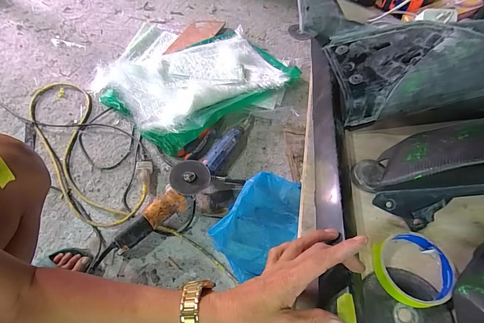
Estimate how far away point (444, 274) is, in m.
0.33
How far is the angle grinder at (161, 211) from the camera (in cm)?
75.1
